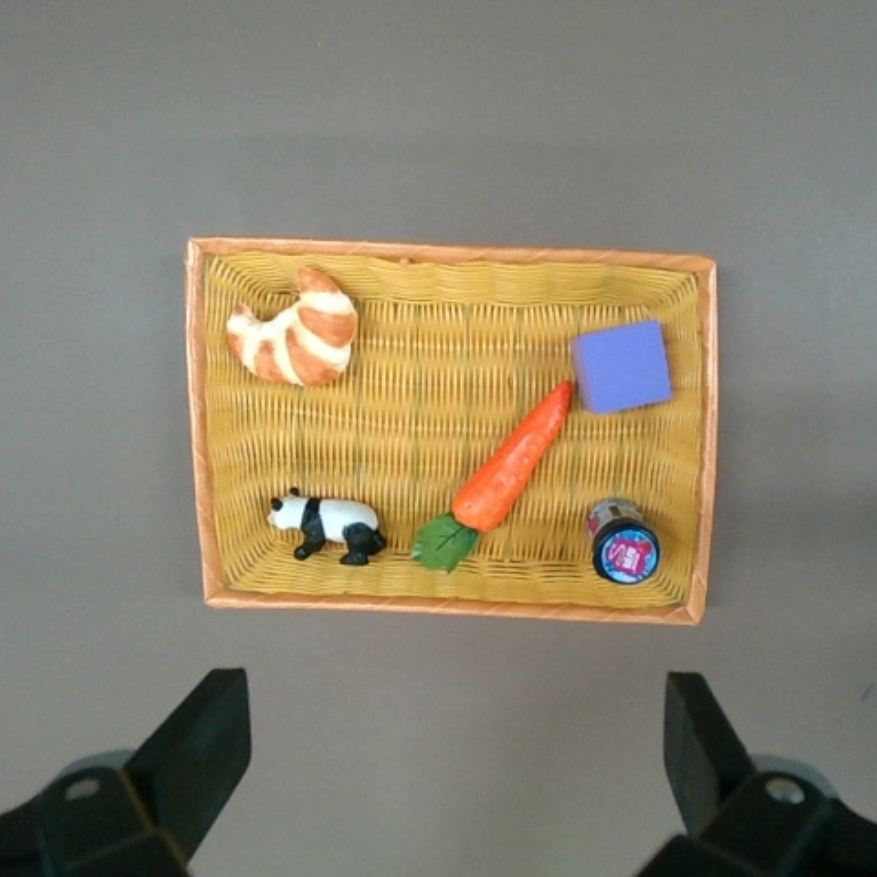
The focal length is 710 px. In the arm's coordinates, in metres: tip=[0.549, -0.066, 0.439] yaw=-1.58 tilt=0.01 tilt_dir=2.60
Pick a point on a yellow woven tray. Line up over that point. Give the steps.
Yellow woven tray: at (424, 410)
Spot straight below the gripper: (490, 477)
Error right in the image ≈ -0.054 m
Error up in the image ≈ 0.053 m
Image right, in the arm's axes = (cos(yaw), sin(yaw)) = (cos(-1.58), sin(-1.58)) = (-0.009, -1.000)
Image up, in the arm's axes = (-sin(yaw), cos(yaw)) = (1.000, -0.009)
Move = error right · image right + error up · image up = -0.054 · (-0.009, -1.000) + 0.053 · (1.000, -0.009) = (0.053, 0.054) m
Target = tip + move = (0.549, -0.066) + (0.053, 0.054) = (0.602, -0.012) m
Length of the move = √(0.053² + 0.054²) = 0.076 m
Lined up to begin with (within 0.02 m)? 0.076 ≥ 0.02, so no
